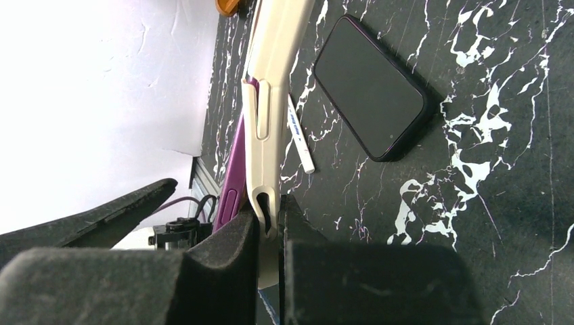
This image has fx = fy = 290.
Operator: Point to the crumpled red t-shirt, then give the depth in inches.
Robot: Not visible.
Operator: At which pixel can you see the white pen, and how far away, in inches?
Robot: (x=298, y=135), 14.7 inches
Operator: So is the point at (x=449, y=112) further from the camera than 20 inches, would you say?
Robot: No.
